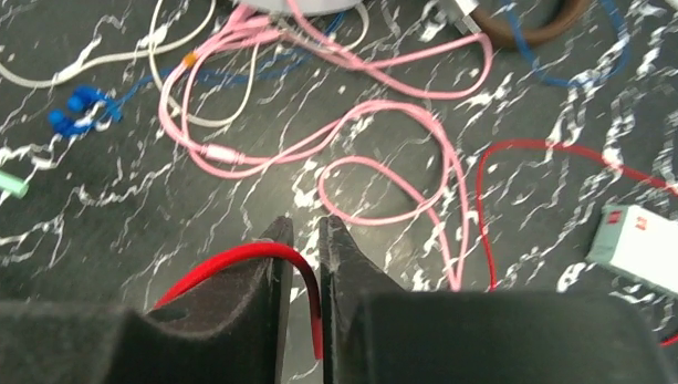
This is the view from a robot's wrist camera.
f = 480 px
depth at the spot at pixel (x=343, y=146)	42.6 cm.
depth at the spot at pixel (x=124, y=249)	39.7 cm.
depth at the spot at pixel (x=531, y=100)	45.2 cm.
